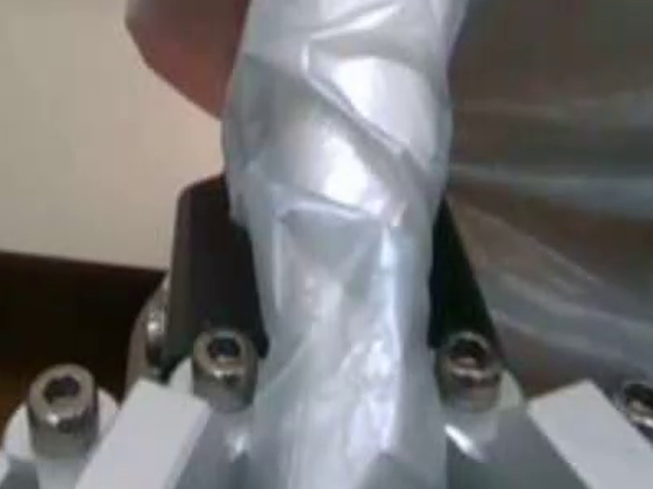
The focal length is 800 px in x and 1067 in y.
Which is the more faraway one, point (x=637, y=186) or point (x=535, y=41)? Point (x=637, y=186)
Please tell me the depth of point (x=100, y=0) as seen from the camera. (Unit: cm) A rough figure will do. Roughly 29 cm
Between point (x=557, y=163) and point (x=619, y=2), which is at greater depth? Point (x=557, y=163)
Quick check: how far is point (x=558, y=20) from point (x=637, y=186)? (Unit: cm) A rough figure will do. Roughly 5 cm
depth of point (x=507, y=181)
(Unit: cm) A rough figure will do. Roughly 19 cm
